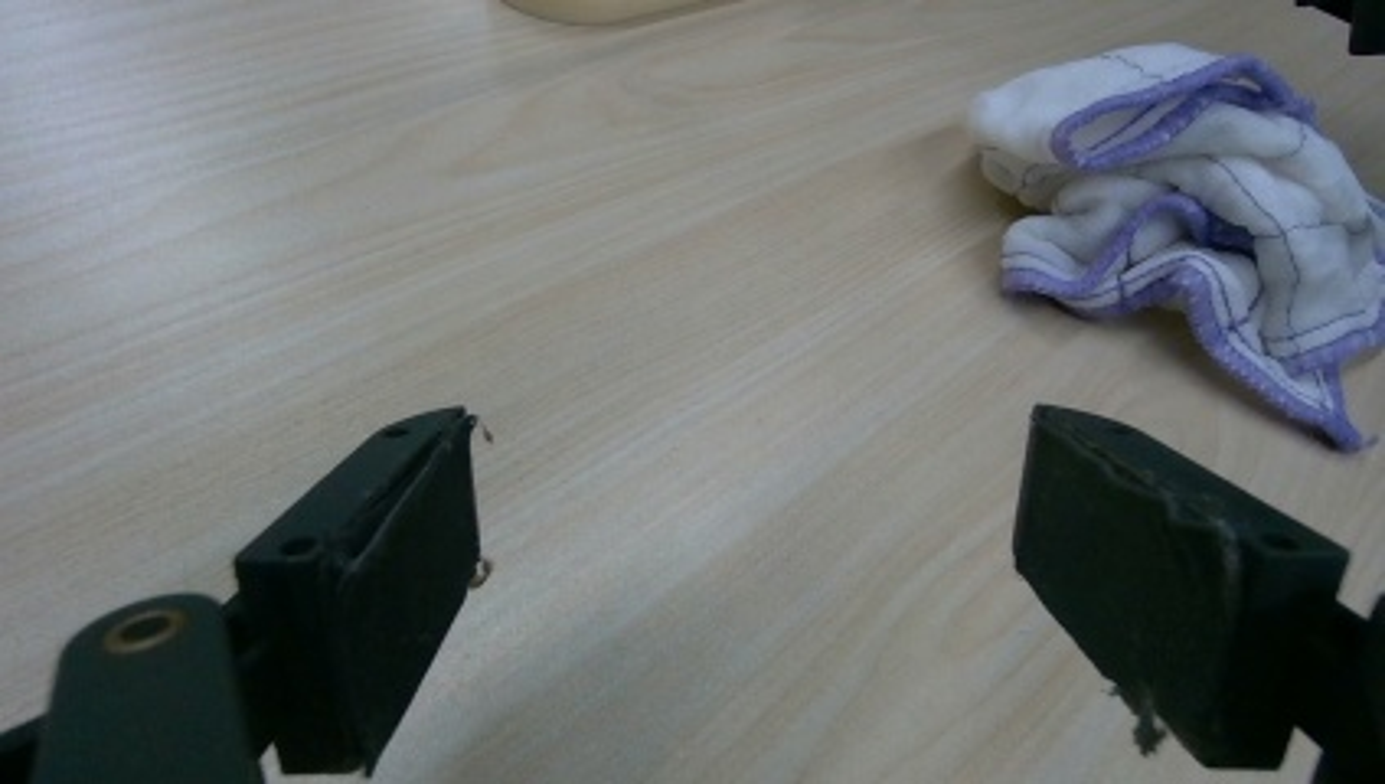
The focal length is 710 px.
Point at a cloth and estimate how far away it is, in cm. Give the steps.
Position in the image: (1193, 197)
Edge pixels: (1153, 306), (1264, 66)
Size in the image = sqrt((1264 - 1153)^2 + (306 - 66)^2) = 264 px
Real size ≈ 6.8 cm
Depth = focal length * real size / size in the image = 710 * 6.8 / 264 = 18.3 cm
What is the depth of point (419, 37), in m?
0.242
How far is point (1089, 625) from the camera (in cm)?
8.2
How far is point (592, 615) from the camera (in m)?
0.132
